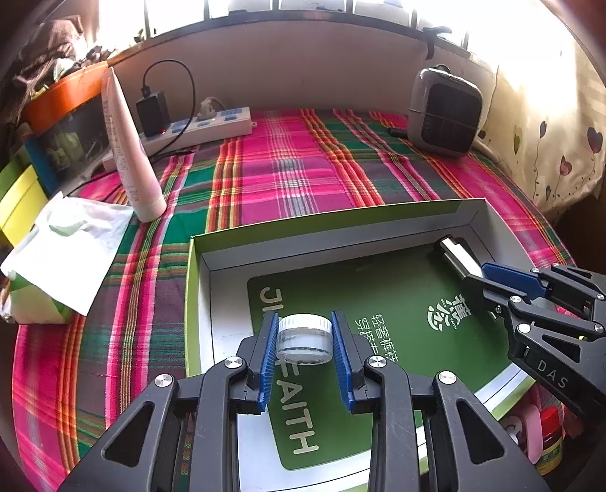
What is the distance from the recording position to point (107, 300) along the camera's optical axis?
13.4 centimetres

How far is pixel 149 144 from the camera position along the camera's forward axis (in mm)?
261

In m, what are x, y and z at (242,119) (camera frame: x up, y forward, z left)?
(0.198, 0.283, 0.085)

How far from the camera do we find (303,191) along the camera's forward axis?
8.26 inches

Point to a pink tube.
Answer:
[131,150]

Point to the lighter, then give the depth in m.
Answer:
(452, 253), 0.150 m

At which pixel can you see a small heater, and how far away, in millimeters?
(445, 114), 237 millimeters

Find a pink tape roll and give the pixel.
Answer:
(530, 428)

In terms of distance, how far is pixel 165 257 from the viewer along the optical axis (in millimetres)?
159

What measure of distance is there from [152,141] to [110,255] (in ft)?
0.682

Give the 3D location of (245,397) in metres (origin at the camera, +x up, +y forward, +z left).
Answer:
(-0.045, 0.064, 0.018)

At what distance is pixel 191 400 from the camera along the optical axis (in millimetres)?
61

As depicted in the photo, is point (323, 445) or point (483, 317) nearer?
point (323, 445)

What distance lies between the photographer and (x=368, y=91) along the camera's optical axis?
1.245 ft

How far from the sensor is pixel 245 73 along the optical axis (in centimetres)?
34.0

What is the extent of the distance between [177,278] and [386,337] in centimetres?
14.4

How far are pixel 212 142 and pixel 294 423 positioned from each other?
33.5 centimetres

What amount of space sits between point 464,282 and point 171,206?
256 mm

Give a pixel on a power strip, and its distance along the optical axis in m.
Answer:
(205, 125), 0.276 m

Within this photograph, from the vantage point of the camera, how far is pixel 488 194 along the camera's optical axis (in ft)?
0.780

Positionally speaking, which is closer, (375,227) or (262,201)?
(375,227)

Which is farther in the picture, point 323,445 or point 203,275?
point 203,275

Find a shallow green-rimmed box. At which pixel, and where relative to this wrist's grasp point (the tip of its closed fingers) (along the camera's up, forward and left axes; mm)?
(205,261), offset (32, 12, 63)
